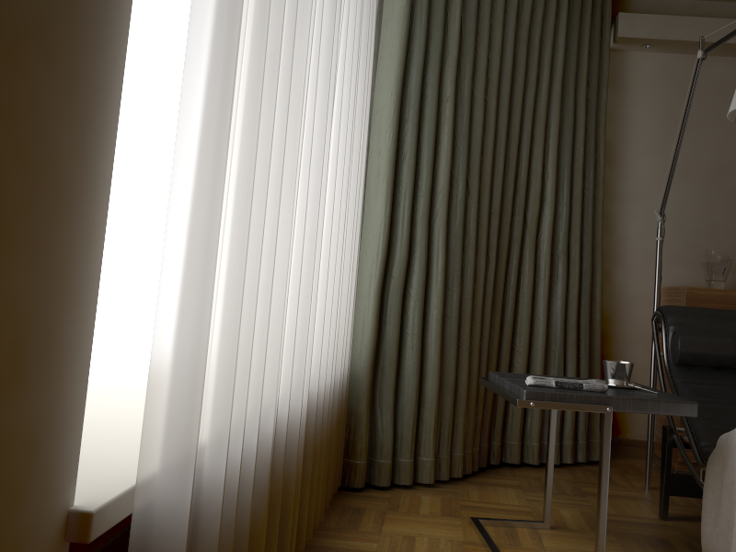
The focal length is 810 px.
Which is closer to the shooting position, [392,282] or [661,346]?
[392,282]

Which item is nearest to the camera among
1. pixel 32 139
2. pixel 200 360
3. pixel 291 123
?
pixel 32 139

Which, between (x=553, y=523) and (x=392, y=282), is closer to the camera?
(x=553, y=523)

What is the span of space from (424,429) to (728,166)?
7.47ft

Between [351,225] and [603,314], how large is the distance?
2.05 m

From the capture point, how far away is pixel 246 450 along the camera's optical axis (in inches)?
59.4

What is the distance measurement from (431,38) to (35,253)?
266 centimetres

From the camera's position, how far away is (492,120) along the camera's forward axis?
3.54 meters

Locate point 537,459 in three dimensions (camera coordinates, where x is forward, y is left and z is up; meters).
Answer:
(3.82, -0.79, -0.84)

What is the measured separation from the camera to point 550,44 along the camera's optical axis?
3.80 m

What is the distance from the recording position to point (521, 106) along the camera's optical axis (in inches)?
145

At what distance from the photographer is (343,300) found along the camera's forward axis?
9.01ft

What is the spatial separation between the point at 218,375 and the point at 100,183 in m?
0.39

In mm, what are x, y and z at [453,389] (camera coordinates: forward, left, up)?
(3386, -351, -465)

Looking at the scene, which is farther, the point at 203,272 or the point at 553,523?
the point at 553,523

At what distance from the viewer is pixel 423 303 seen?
328 centimetres

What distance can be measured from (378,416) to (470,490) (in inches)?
19.3

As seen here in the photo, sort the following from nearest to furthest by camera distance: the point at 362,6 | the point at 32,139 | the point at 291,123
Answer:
the point at 32,139
the point at 291,123
the point at 362,6

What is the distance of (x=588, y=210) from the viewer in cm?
401

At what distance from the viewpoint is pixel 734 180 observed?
424 centimetres

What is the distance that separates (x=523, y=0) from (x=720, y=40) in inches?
38.4

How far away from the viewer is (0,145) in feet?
2.58

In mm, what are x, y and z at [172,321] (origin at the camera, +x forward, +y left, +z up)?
(1093, 258, -59)
